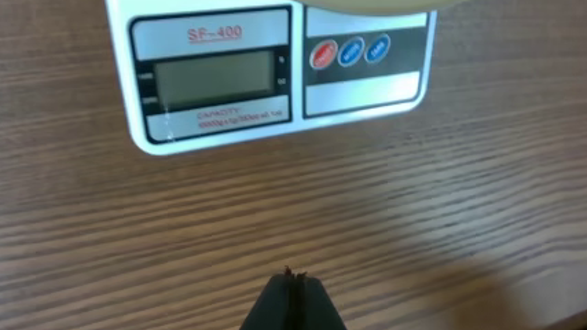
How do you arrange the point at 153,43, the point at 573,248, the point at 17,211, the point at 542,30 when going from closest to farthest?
the point at 153,43
the point at 17,211
the point at 542,30
the point at 573,248

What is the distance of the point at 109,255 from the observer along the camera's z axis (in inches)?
8.82

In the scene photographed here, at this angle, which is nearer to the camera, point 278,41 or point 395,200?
point 278,41

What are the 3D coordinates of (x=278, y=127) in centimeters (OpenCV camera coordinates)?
(-0.7, -1.8, 21.5)

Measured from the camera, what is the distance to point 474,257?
1.065 feet

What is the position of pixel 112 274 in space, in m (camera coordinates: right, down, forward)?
(-0.091, 0.055, 0.228)

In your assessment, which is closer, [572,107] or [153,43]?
[153,43]

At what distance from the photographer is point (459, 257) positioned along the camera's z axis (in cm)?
31.9

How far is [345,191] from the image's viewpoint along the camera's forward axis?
0.26 metres

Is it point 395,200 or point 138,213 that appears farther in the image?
point 395,200

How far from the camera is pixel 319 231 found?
0.27 meters

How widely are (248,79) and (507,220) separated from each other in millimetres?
230

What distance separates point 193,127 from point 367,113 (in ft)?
0.29

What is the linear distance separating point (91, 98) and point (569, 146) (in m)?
0.32

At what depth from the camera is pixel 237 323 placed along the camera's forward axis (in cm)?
26.8

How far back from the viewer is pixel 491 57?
10.41 inches

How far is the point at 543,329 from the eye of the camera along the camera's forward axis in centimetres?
39.3

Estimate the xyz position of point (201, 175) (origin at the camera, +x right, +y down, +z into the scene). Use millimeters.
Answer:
(-46, 5, 226)

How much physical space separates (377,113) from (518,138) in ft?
0.41

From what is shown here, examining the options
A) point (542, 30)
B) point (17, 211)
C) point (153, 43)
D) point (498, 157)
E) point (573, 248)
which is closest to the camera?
point (153, 43)

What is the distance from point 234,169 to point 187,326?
0.10 meters

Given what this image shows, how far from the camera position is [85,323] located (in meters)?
0.23
